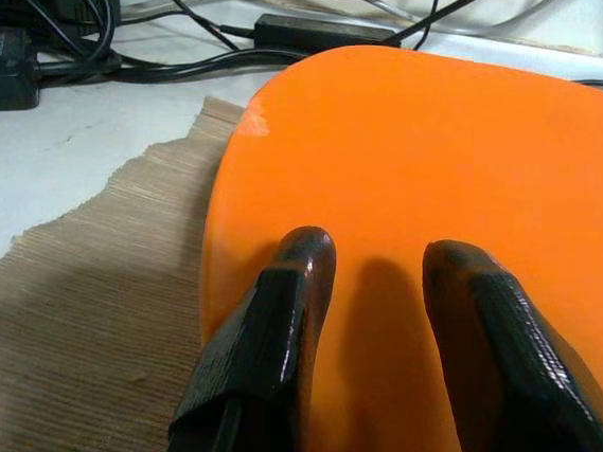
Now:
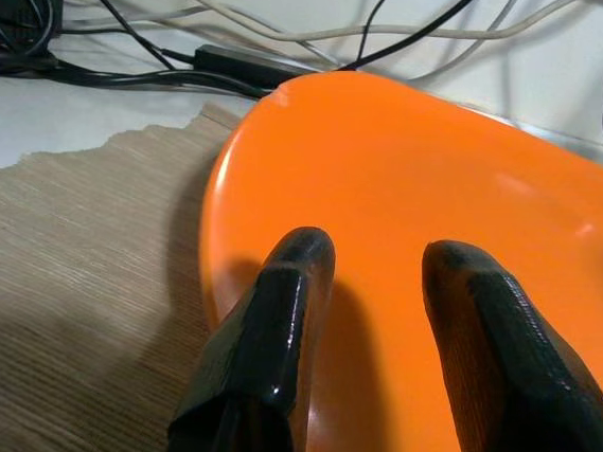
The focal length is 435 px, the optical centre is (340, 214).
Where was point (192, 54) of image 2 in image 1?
[252, 27]
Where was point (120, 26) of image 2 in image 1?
[176, 7]
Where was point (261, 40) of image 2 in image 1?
[322, 1]
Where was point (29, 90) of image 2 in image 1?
[98, 98]
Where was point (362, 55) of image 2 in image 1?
[437, 7]
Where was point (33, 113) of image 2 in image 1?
[105, 128]
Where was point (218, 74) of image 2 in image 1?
[281, 48]
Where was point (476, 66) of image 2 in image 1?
[575, 0]
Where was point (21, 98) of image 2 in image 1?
[92, 110]
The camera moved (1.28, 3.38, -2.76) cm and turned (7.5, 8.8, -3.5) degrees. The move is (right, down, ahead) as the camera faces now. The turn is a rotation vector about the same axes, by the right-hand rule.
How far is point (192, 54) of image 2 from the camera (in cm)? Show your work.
Match in image 1: (252, 27)
Lens distortion: small
Without the rotation = (252, 27) rotated by (-7.5, -8.8, 3.5) degrees = (196, 78)
Parallax in y = 78 − 54 = 24 px
Pixels from centre = 78 − 214 = -136 px
Depth = (focal length × move down − pixels from centre × move ahead) ÷ parallax = (435 × 3.38 − (-136) × (-2.76)) ÷ 24 = (1470.3 − 375.36) ÷ 24 = 1094.94 ÷ 24 = 45.6 cm
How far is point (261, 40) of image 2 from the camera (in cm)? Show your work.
Match in image 1: (322, 1)
Lens distortion: small
Without the rotation = (322, 1) rotated by (-7.5, -8.8, 3.5) degrees = (268, 62)
Parallax in y = 62 − 40 = 22 px
Pixels from centre = 62 − 214 = -152 px
Depth = (focal length × move down − pixels from centre × move ahead) ÷ parallax = (435 × 3.38 − (-152) × (-2.76)) ÷ 22 = (1470.3 − 419.52) ÷ 22 = 1050.78 ÷ 22 = 47.8 cm
